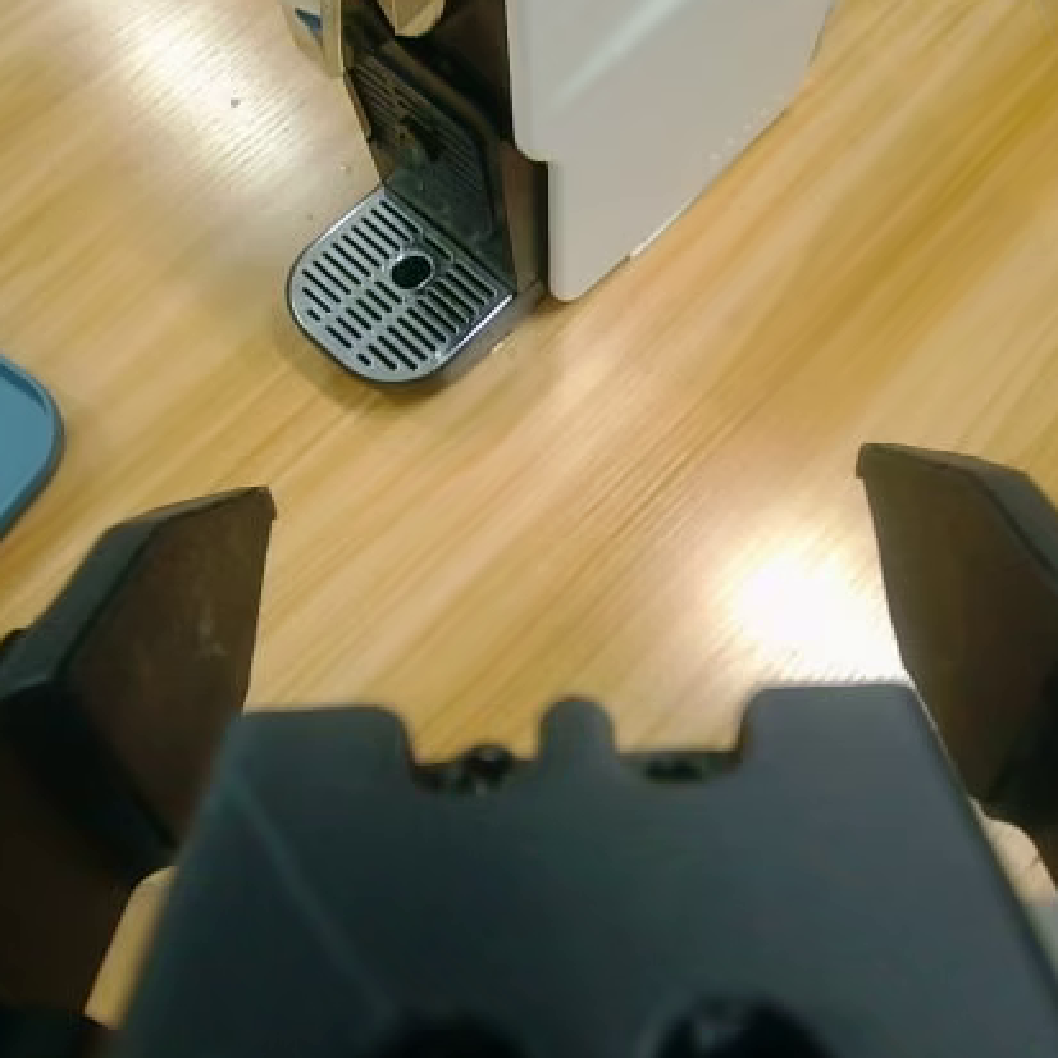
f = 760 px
1. Find the distance between the grate at (388, 293) and the camera. Use inches. Roughly is fine. Leave out the unit.
13
2. Width across the grate at (388, 293), please. Use inches. Roughly is fine. Leave out the unit.
3
3. Give me the range from the camera to the white coffee machine. Use inches. Roughly is fine. Leave out the unit.
9
